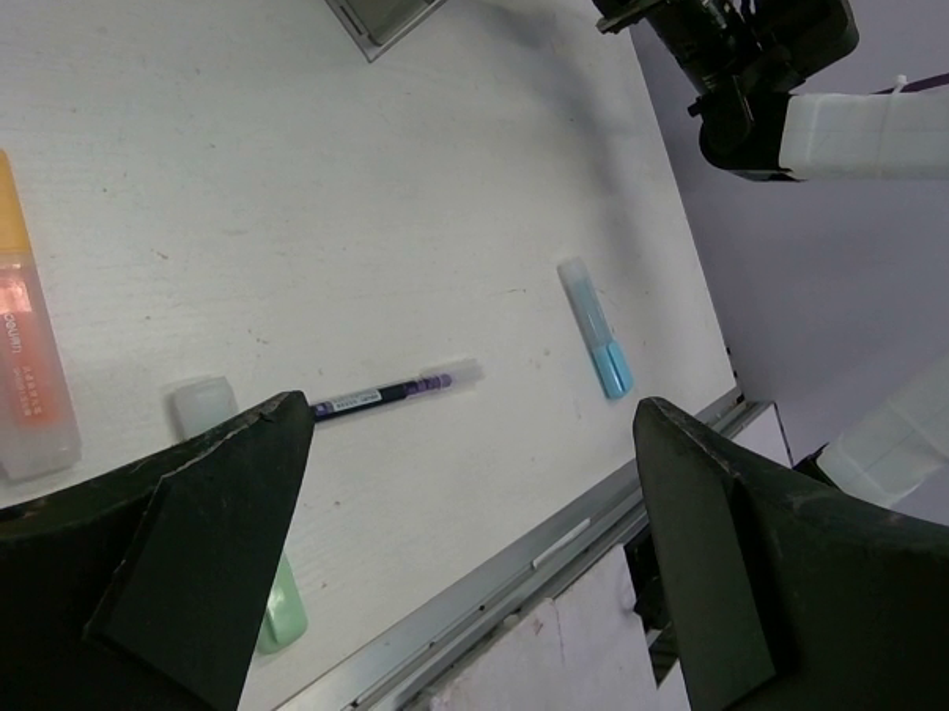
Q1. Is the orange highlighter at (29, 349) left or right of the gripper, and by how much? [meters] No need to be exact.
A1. It's 0.16 metres left.

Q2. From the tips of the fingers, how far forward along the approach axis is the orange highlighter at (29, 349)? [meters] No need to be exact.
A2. 0.05 metres.

